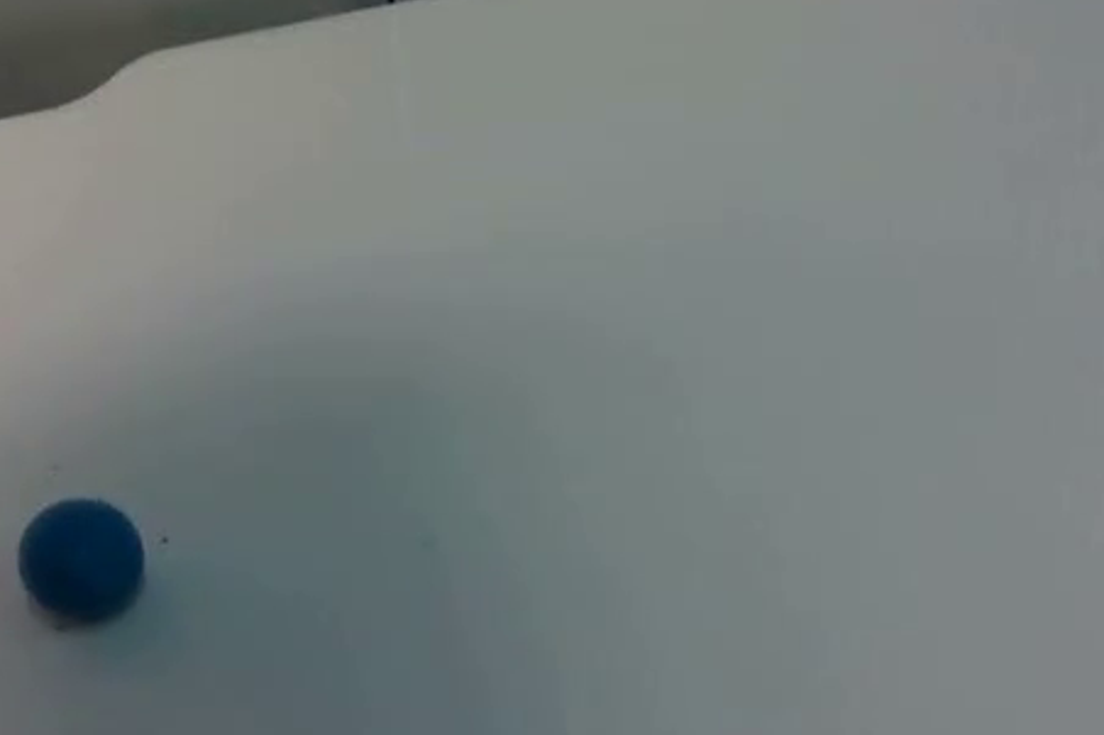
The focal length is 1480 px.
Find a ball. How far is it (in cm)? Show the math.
Position in the image: (81, 548)
Endpoints: (80, 499), (80, 623)
Span in pixels = 623 - 499 = 124 px
Actual span ≈ 4.4 cm
Depth = focal length * actual span / span in pixels = 1480 * 4.4 / 124 = 52.5 cm
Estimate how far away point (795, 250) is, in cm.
60.9
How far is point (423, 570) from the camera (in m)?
0.536
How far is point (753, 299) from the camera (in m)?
0.595
